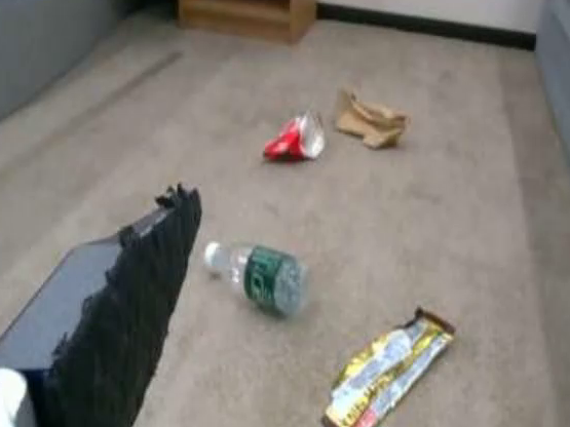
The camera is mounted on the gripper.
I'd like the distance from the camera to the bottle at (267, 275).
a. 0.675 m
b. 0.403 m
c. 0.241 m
a
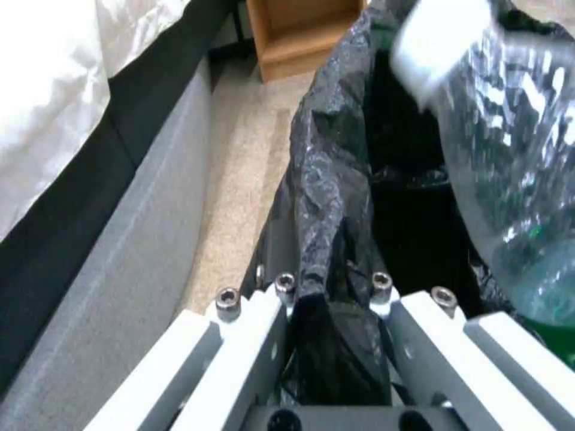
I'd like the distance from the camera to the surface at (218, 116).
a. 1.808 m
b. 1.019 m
b
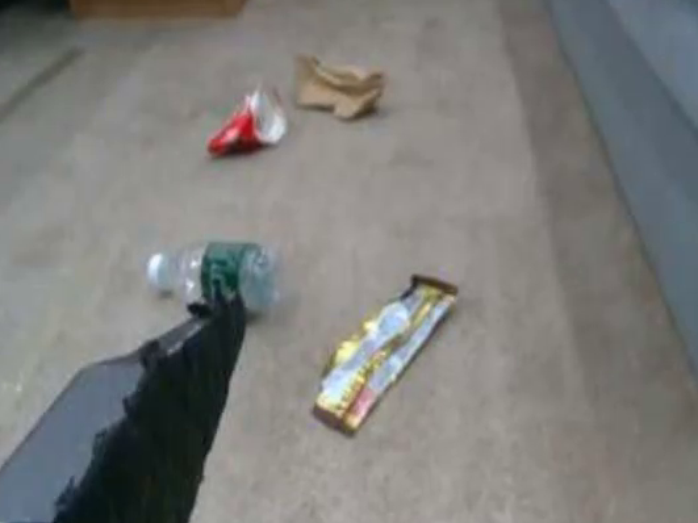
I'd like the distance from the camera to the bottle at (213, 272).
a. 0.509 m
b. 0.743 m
b
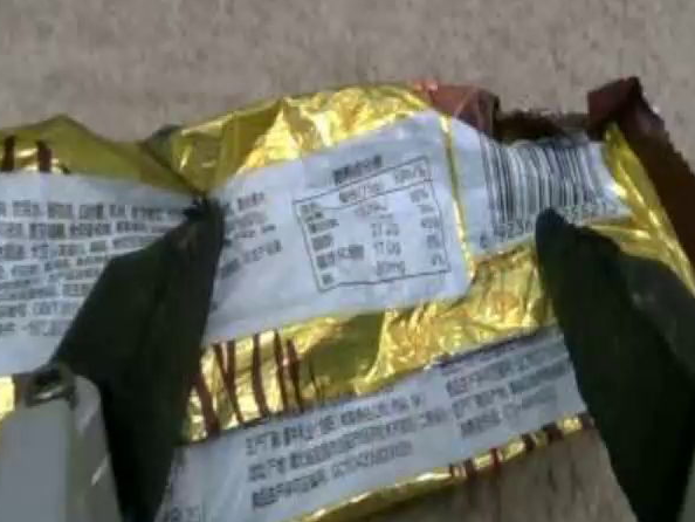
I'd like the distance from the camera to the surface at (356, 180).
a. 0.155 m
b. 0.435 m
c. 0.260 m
a
